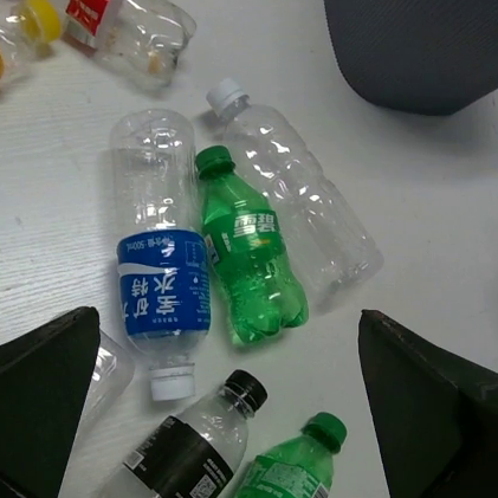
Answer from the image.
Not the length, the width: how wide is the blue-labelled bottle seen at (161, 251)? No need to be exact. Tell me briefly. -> About 61 millimetres, judging by the image.
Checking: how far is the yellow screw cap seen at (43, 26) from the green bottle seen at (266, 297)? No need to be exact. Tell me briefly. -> Straight line: 271 millimetres.
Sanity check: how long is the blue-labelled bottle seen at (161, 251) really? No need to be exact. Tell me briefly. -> I make the blue-labelled bottle seen at (161, 251) about 209 millimetres.
